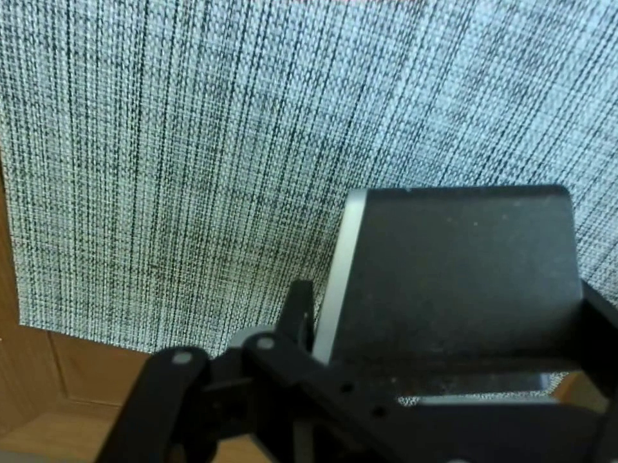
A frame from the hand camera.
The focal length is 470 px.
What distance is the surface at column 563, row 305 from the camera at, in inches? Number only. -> 5.3
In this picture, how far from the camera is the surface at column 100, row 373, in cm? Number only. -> 33.7
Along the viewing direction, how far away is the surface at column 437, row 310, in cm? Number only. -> 13.5
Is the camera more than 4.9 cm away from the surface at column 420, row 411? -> Yes.
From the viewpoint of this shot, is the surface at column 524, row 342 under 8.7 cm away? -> No.
